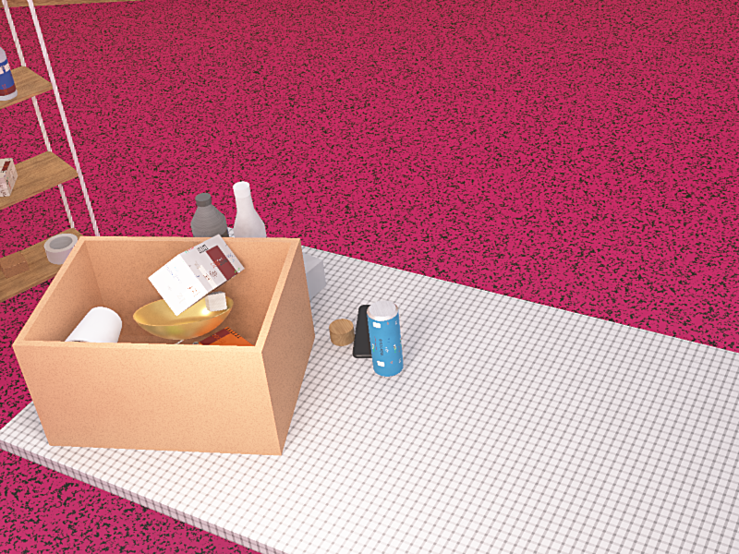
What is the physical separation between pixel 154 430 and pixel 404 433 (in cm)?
40.5

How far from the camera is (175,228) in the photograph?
3.64m

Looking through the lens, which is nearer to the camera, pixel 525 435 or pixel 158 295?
pixel 525 435

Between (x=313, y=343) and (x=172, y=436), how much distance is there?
0.33m

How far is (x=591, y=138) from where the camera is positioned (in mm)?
3877

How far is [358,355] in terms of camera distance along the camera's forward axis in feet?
6.22

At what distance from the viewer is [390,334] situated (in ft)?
5.89

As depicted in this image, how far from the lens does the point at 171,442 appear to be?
5.722ft

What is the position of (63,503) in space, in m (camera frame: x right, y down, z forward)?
(-0.763, 0.565, 2.662)

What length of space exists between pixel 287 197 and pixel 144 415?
2.09 meters

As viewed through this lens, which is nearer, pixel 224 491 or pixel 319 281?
pixel 224 491

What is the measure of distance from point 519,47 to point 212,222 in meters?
2.81

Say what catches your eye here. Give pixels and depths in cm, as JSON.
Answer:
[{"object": "block", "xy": [215, 301], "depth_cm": 181.8}, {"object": "cylinder", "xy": [342, 332], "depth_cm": 192.0}]

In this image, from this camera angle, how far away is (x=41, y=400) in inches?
68.02

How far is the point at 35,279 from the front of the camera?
3.45 m

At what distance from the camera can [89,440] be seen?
1770 millimetres

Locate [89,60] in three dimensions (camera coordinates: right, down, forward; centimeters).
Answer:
(-126.9, -98.1, 483.8)

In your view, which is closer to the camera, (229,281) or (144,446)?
(144,446)
